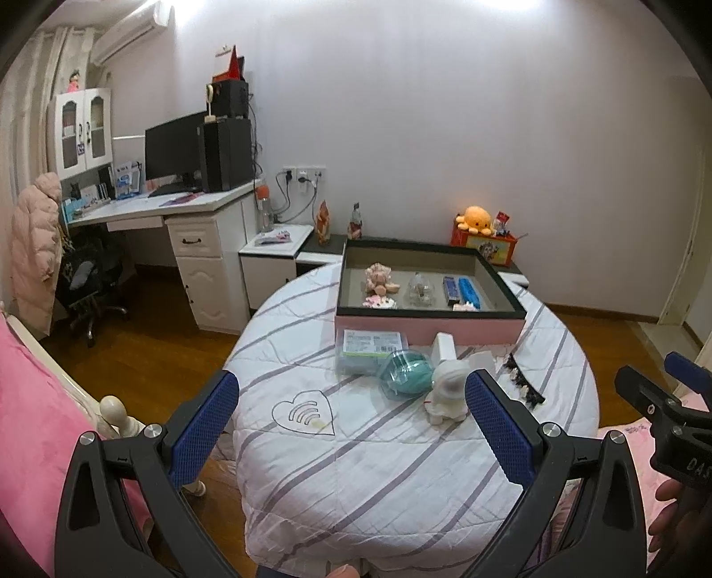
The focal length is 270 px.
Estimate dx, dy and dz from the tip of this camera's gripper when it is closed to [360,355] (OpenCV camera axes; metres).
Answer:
(0.013, 0.037, 0.183)

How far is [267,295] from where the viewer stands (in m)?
1.418

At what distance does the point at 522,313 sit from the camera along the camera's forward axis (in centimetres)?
34.6

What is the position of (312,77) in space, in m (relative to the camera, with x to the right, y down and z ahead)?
(-0.199, -1.146, 1.119)

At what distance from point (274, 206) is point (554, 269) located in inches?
73.79

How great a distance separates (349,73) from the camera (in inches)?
43.02

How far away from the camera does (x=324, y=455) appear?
23.2cm

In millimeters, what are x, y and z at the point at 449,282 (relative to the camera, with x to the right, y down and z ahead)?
(185, -20, 485)

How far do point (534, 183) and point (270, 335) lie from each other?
163.3cm

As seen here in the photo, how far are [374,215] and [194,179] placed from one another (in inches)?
43.77

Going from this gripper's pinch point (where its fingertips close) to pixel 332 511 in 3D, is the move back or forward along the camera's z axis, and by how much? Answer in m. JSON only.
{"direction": "forward", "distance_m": 0.055}

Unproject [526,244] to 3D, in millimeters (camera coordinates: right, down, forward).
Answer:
(1107, -301, 1444)

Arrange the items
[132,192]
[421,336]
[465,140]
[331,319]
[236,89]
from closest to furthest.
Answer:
[421,336], [331,319], [236,89], [465,140], [132,192]

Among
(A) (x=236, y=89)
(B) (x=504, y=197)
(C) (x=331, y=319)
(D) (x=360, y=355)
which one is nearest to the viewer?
(D) (x=360, y=355)

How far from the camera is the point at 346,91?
1.151 m

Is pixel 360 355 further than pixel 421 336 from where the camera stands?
No

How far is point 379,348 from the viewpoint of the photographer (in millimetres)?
324

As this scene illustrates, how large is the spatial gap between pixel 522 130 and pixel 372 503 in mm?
1702

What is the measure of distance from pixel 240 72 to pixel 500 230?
165.3cm

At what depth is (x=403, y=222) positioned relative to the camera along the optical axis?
4.918 ft

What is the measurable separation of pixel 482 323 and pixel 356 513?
29.0 centimetres

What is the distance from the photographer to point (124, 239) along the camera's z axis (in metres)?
1.799

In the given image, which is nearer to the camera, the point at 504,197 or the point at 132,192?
the point at 504,197

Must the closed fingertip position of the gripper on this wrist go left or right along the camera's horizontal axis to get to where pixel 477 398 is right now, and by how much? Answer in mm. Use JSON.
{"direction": "right", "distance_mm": 51}

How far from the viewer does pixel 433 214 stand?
145.5cm

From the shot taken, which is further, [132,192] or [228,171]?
[132,192]

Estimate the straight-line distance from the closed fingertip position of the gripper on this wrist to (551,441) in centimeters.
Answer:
9.6
